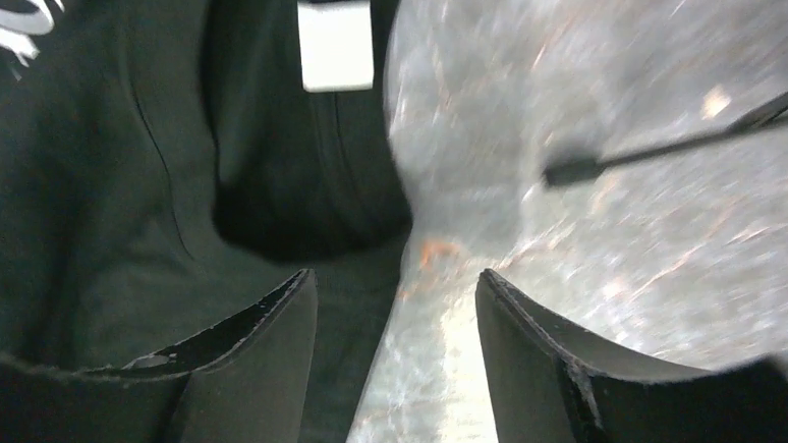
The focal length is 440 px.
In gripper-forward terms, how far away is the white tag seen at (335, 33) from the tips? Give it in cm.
The fingertips would come level with the white tag seen at (335, 33) after a forward move of 8.1 cm.
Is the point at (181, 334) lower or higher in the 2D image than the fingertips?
In the 2D image, the point at (181, 334) appears lower than the fingertips.
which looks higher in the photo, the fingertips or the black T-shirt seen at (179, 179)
In the photo, the black T-shirt seen at (179, 179) appears higher than the fingertips.
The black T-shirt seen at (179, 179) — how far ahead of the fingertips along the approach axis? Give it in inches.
Depth-wise, along the approach, the black T-shirt seen at (179, 179) lies in front of the fingers by 2.1 in.
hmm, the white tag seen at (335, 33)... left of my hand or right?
In the photo, the white tag seen at (335, 33) is found to the left of the gripper.
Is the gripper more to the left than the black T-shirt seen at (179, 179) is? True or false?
false
